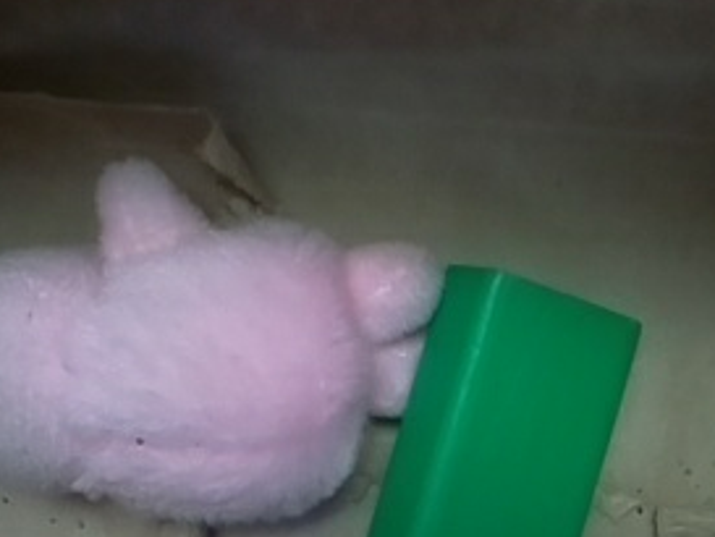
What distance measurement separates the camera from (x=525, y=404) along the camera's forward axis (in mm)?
121

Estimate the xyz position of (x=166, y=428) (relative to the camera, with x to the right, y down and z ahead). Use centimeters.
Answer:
(-2.5, 2.0, 11.0)

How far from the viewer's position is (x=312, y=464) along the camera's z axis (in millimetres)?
116

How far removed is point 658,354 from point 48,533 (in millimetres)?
107

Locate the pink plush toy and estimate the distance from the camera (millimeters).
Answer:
(145, 381), 109 millimeters

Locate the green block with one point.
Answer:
(488,485)

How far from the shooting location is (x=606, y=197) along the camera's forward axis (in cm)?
14.6

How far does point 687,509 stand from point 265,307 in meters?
0.079

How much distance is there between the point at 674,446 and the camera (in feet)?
0.457

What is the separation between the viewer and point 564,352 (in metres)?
0.123

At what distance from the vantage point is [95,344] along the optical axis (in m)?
0.110

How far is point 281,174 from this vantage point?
14.8 cm

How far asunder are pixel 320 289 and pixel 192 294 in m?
0.017

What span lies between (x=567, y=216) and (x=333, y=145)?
0.134 feet

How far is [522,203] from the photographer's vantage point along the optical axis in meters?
0.146

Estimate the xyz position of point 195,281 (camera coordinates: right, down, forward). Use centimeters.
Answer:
(-2.1, 0.2, 11.3)
